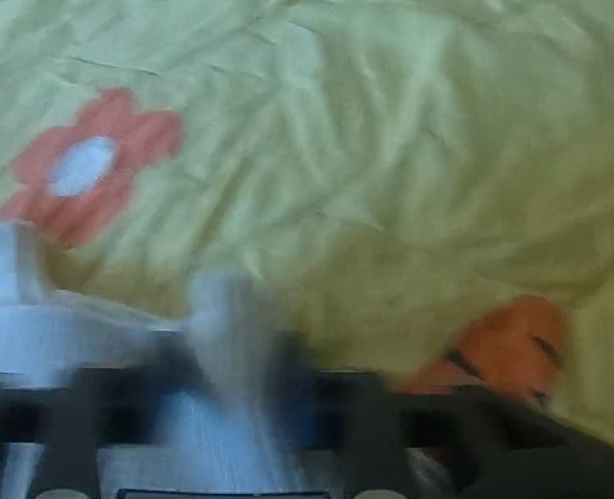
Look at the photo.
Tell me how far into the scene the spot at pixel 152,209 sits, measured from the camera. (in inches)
Around 8.1 inches
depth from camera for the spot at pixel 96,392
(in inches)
Around 3.2 inches
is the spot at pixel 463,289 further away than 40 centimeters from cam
No
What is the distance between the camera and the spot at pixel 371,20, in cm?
Around 24.0 centimeters
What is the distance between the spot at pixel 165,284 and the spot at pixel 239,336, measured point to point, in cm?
Around 6.8 centimeters
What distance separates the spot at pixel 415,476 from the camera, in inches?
Around 2.6 inches
